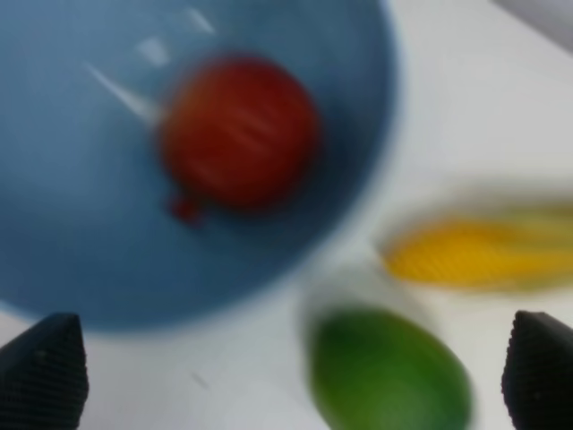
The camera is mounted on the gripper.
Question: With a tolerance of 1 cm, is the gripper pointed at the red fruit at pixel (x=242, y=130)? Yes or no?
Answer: no

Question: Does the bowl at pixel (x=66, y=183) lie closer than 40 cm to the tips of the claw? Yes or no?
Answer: yes

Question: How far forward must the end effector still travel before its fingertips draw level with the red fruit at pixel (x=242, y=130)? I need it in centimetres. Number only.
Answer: 11.9

